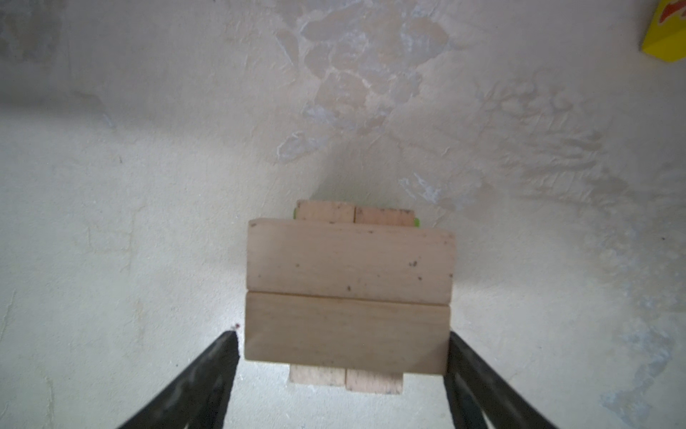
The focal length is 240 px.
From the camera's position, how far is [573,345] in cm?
14.4

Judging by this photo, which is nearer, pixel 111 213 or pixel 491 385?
pixel 491 385

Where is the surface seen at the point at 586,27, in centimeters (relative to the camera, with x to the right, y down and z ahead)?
(13.7, -9.5, 13.4)

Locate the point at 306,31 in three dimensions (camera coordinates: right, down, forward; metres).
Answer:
(-0.019, -0.097, 0.139)

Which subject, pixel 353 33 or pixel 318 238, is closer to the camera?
pixel 318 238

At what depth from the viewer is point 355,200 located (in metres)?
0.144

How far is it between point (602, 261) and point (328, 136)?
0.174 meters

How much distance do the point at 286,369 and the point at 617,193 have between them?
8.60 inches

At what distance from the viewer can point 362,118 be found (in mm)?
141

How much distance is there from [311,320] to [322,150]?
89mm

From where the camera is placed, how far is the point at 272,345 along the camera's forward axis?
3.56 inches

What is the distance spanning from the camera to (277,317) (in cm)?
9.0

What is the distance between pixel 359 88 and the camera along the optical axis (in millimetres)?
140

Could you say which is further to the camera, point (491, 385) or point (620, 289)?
point (620, 289)

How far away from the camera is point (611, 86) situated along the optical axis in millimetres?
135

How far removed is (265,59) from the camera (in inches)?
5.56

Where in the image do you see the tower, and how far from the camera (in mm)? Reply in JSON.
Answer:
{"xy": [348, 290], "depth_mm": 88}

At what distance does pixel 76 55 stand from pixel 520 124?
10.44 inches
